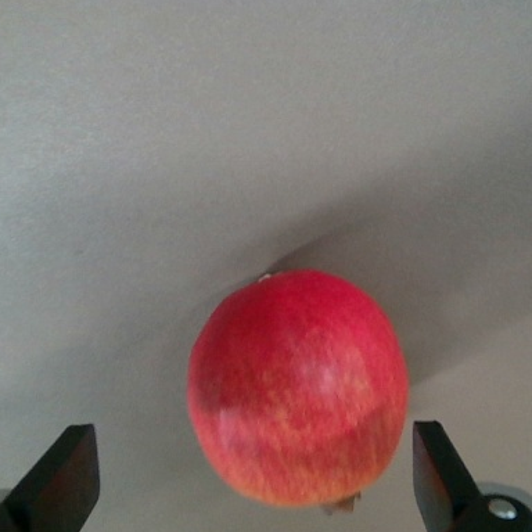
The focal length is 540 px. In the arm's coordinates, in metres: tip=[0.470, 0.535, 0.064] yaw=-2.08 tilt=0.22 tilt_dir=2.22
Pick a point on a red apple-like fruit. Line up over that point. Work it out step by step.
Red apple-like fruit: pixel (298, 377)
Where the gripper would land: (256, 432)
Gap right in the image: about 0.013 m
Gap up in the image: about 0.020 m
Image right, in the arm's axes = (cos(yaw), sin(yaw)) = (cos(-2.08), sin(-2.08)) = (-0.487, -0.873)
Image up, in the arm's axes = (-sin(yaw), cos(yaw)) = (0.873, -0.487)
Move = gap right * image right + gap up * image up = 0.013 * (-0.487, -0.873) + 0.020 * (0.873, -0.487) = (0.011, -0.021) m
Goal = tip + move = (0.470, 0.535) + (0.011, -0.021) = (0.481, 0.514) m
Length of the move = sqrt(0.011^2 + (-0.021)^2) = 0.024 m
Already lined up (within 0.02 m)? 0.024 >= 0.02, so no
